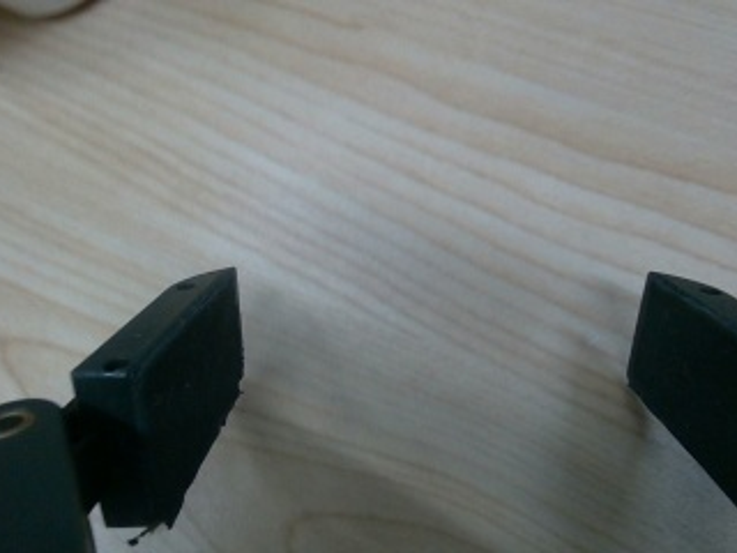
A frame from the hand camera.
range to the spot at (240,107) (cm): 14.5
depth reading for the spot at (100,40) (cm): 16.2
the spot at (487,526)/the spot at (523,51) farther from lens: spot at (523,51)
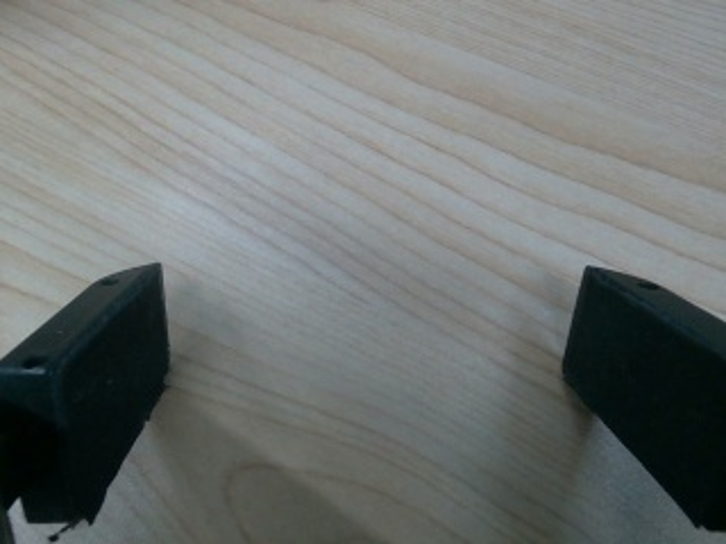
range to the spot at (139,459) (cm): 9.1
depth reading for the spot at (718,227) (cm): 12.7
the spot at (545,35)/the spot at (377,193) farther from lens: spot at (545,35)
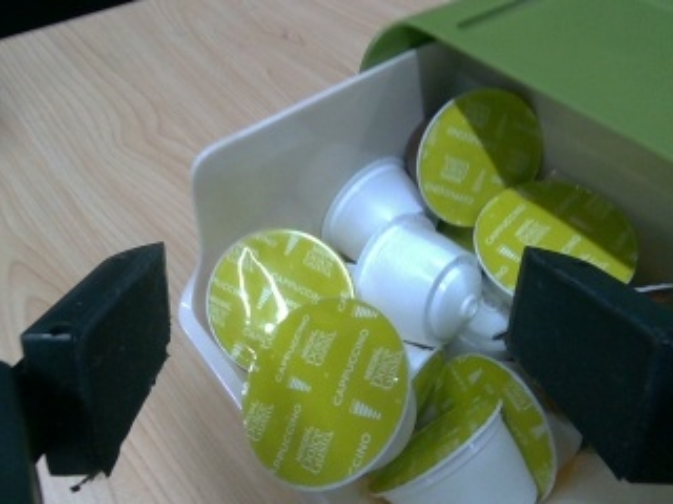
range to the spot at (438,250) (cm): 16.6
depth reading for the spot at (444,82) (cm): 18.9
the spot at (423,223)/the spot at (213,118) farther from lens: spot at (213,118)
